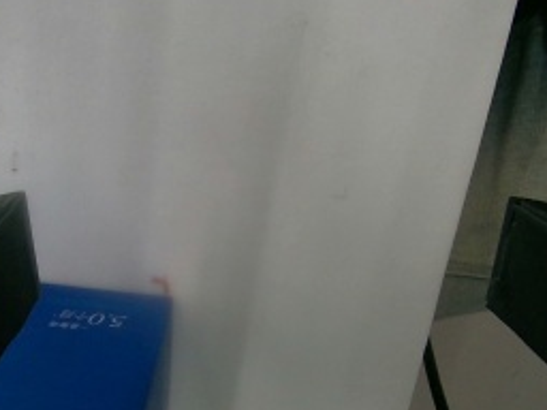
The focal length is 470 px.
Q: What's the depth of the point at (191, 355) in this frame, in cm? Roughly is fine. Digits only.
A: 25
Q: The point at (364, 199) closer than the point at (1, 310)? (yes/no)
A: No.
Q: How far from the camera would you say the point at (353, 233) is, in cm? Roughly is fine. Digits only.
A: 24
Q: closer one? the point at (528, 150) / the point at (20, 114)
A: point at (20, 114)
Q: Could you estimate how far the point at (449, 193) is from the camera, in cm? Roughly is fine. Digits only.
A: 24
Q: What's the 3D distance the point at (364, 199) to the point at (20, 114), in cm? Roughly is fine. Digits only.
A: 17
